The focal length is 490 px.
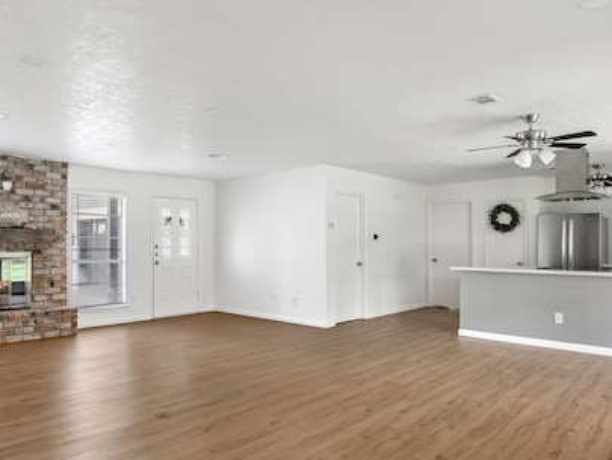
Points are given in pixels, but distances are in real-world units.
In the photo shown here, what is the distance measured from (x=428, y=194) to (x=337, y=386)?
6.60 m

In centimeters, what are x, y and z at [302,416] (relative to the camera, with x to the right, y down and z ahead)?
(-3, 141, 372)

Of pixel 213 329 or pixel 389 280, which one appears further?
pixel 389 280

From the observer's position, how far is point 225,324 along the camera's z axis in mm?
7774

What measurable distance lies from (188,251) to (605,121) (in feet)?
21.5

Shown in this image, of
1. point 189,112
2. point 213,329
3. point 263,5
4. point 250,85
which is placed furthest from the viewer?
point 213,329

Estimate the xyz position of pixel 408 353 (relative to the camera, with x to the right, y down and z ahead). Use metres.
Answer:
(1.20, 1.46, 5.93)

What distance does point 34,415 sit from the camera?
141 inches

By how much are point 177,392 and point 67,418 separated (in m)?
0.95

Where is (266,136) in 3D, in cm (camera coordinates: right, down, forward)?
(-46, -107, 561)

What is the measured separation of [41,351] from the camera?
5.71m

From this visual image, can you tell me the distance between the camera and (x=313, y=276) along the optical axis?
779 cm

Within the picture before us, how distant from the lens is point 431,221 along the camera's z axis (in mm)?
10328

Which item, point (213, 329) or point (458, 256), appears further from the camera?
point (458, 256)

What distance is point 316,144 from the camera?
610 centimetres

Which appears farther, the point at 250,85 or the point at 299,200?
the point at 299,200

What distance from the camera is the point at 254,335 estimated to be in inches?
273

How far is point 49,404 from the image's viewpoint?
12.6 feet

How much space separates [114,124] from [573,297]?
5762 millimetres

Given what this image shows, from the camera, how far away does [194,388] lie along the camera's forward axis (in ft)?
14.3

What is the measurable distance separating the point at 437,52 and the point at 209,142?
10.8ft

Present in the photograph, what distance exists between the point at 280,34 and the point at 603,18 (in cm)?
177

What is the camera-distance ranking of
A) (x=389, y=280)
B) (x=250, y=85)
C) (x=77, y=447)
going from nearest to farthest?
(x=77, y=447) < (x=250, y=85) < (x=389, y=280)
